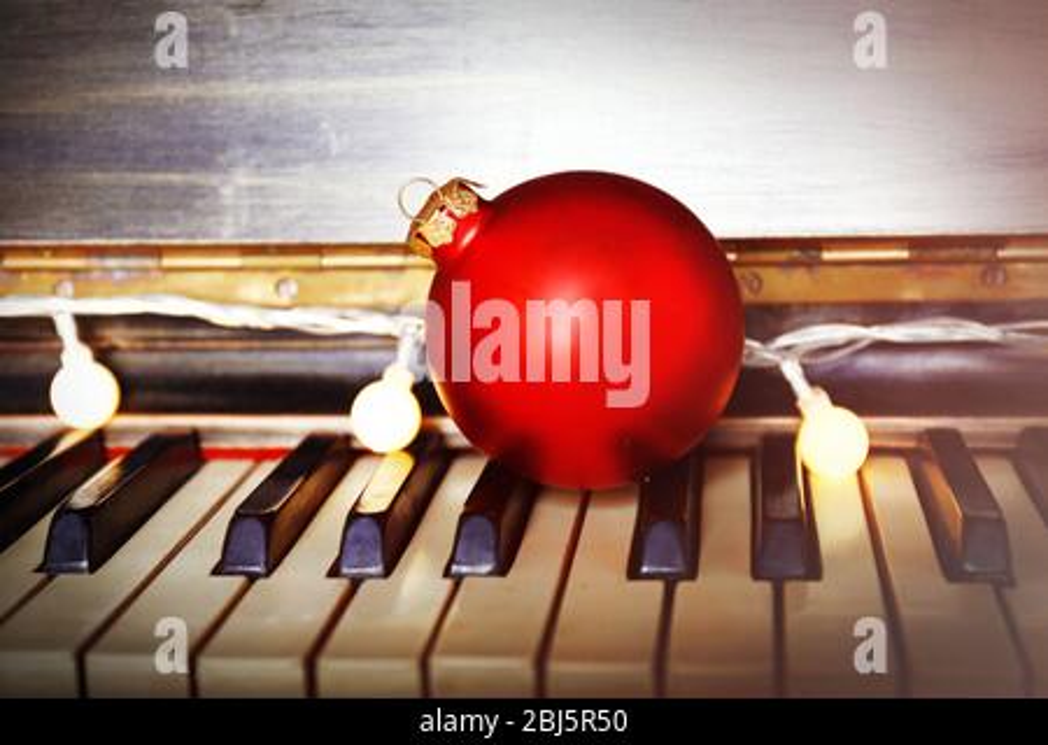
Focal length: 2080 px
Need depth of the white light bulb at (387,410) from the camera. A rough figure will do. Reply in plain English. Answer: 19 inches.
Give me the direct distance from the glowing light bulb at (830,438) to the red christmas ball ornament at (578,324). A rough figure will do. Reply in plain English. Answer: approx 3 inches
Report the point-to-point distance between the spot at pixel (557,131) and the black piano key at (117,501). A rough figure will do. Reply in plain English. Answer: I get 5 inches.
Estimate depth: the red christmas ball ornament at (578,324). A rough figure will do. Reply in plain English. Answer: Estimated at 17 inches.
